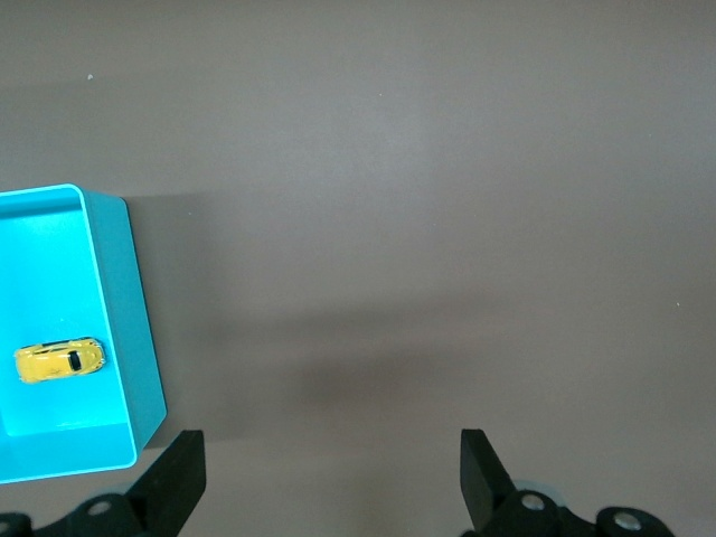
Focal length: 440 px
Range to the turquoise bin?
49.6 centimeters.
Need depth of the point at x=237, y=329 from the camera.
57.5 centimeters.
what is distance of the point at x=149, y=379 to the camera
54.5 centimeters.
